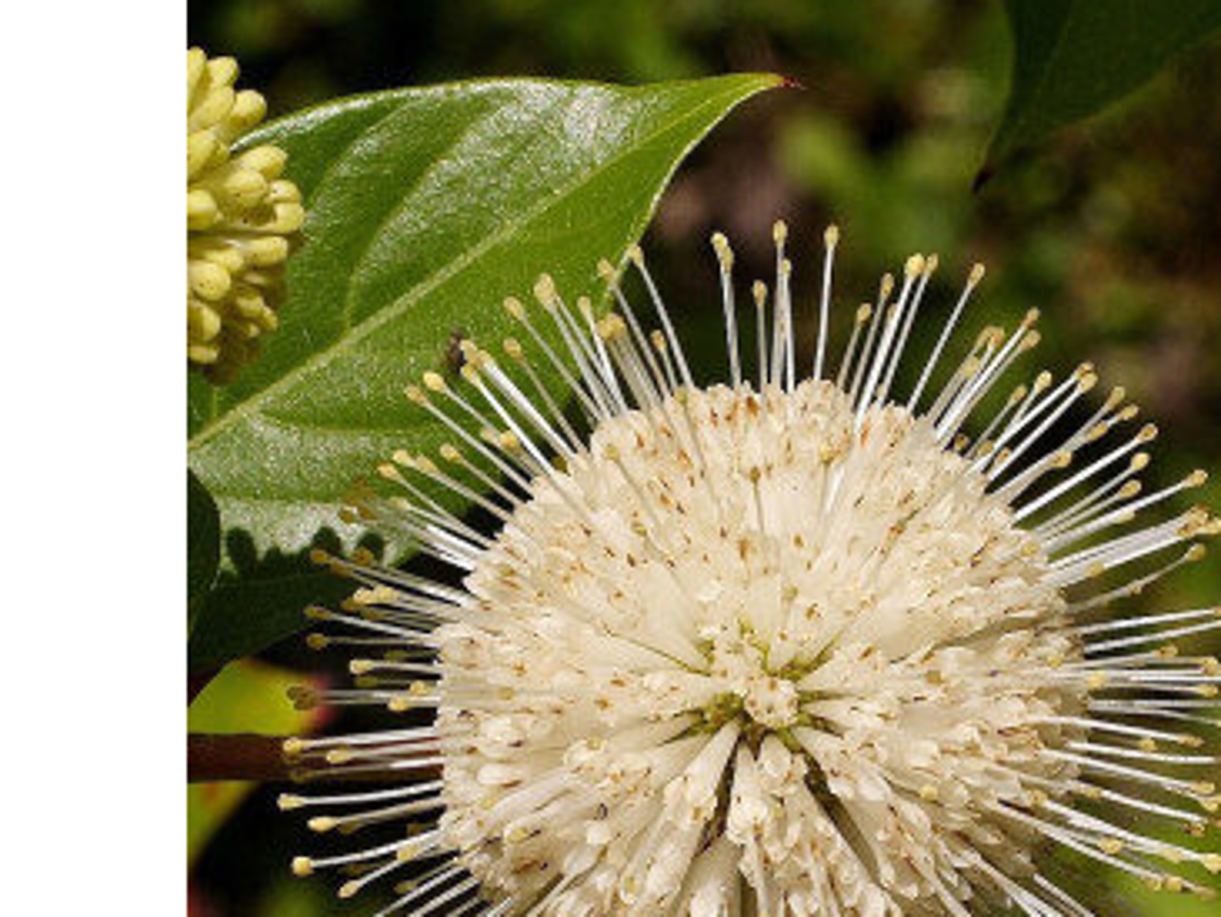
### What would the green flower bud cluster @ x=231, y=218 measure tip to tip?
1.2 centimeters

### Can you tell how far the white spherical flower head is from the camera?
11.9 centimeters

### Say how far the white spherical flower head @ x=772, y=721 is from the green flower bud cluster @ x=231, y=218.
2.8 centimeters

